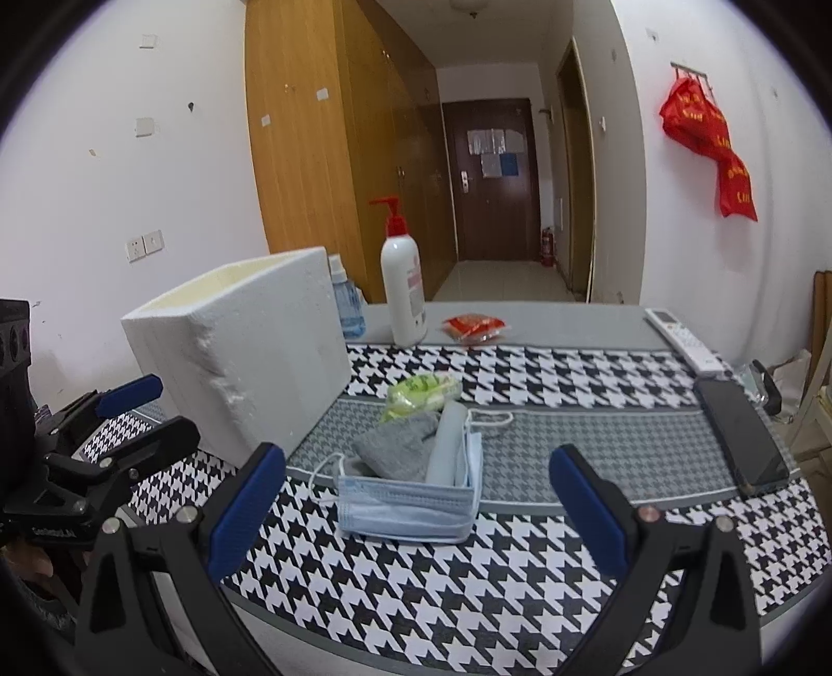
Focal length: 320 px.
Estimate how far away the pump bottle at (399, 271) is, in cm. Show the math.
Real size ≈ 5.3 cm
Edges: (381, 274), (421, 268)
Size in pixels = √((421 - 381)² + (274 - 268)²) = 40 px
Distance = focal length · real size / size in pixels = 320 · 5.3 / 40 = 42.4 cm
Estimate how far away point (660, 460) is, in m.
0.202
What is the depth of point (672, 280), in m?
1.006
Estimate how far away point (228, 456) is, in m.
0.252
